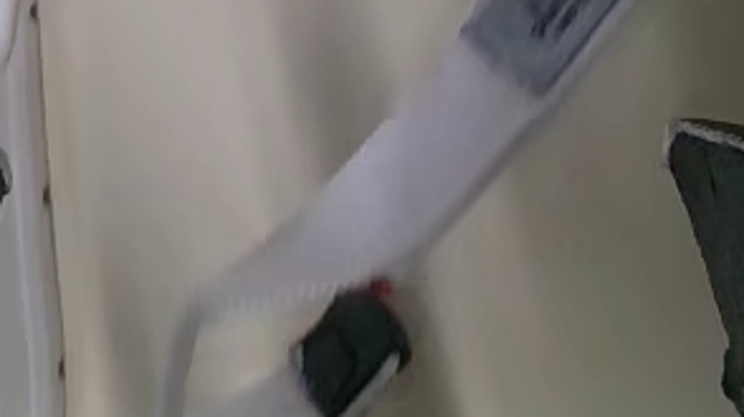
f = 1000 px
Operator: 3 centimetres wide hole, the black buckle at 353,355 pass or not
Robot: Yes.
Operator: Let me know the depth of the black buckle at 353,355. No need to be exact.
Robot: 0.14 metres.
